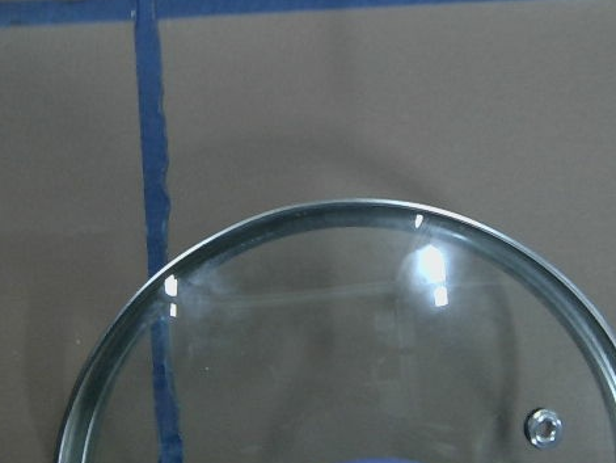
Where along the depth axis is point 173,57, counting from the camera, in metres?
0.219 m
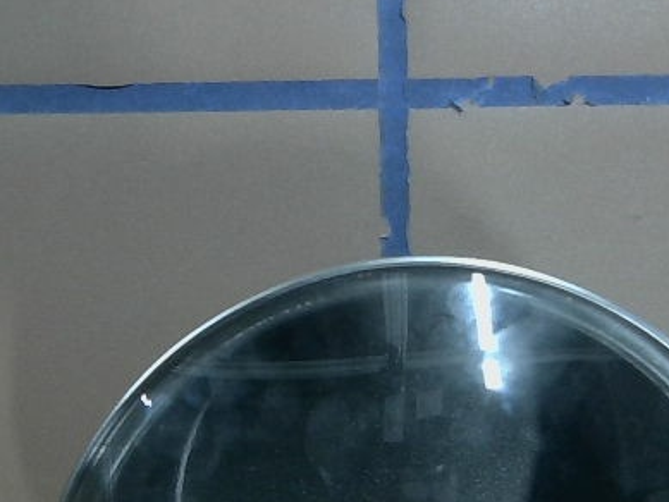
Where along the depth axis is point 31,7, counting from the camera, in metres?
0.271 m
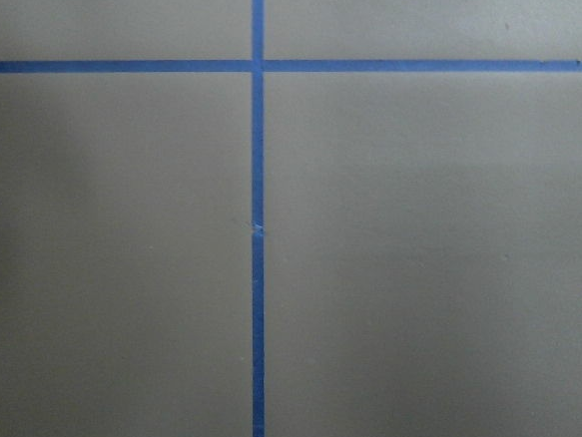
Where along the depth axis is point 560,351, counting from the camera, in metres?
0.385 m
